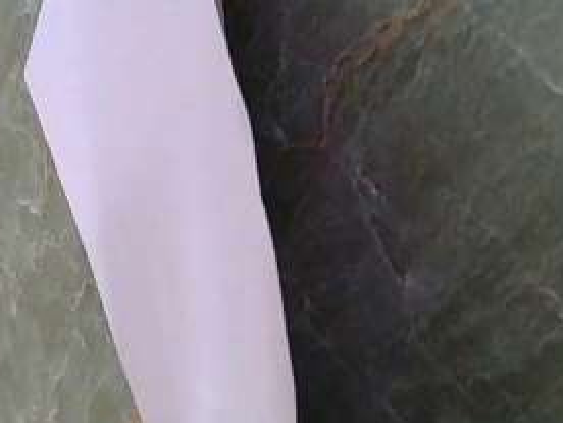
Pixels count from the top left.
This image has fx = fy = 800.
Prompt: How far into the scene is the spot at pixel (329, 178), counting from the camera?
Response: 115 mm

Prompt: How far off is the spot at pixel (68, 129) from whoever took this picture?
Response: 160 mm

Prompt: Of the spot at pixel (547, 133) and the spot at pixel (329, 97), which one is farther from the camera?
Response: The spot at pixel (329, 97)

Prompt: Which is further off, the spot at pixel (237, 387) or the spot at pixel (447, 227)?
Response: The spot at pixel (237, 387)

Prompt: Where along the depth axis is the spot at pixel (82, 258), counting from the camera?
Response: 183 mm

